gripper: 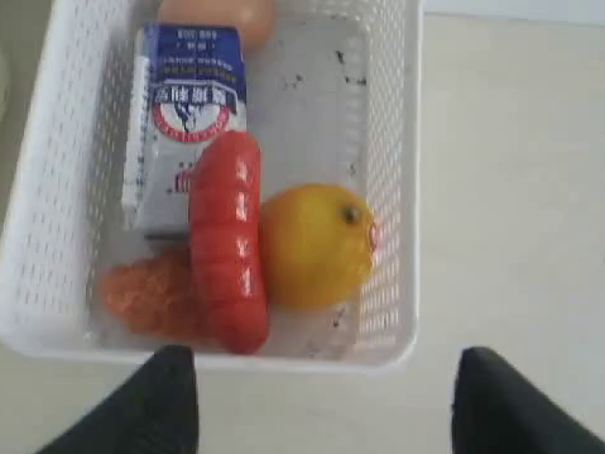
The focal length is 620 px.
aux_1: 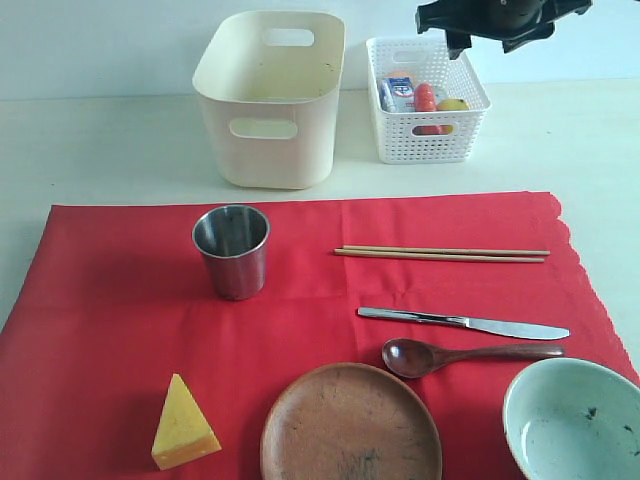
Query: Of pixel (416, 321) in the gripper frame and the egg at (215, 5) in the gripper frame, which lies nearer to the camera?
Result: pixel (416, 321) in the gripper frame
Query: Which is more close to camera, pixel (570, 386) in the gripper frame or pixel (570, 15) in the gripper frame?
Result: pixel (570, 386) in the gripper frame
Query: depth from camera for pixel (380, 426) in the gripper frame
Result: roughly 29.3 cm
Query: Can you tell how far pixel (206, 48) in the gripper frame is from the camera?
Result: roughly 28.0 cm
